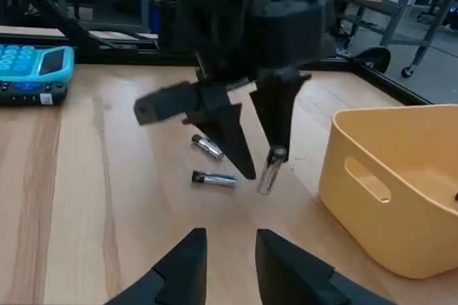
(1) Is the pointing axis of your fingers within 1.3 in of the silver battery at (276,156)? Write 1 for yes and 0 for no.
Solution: 0
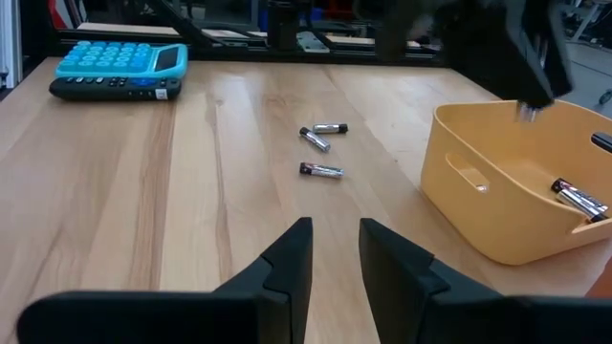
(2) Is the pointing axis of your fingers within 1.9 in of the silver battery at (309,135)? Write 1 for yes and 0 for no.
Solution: 1
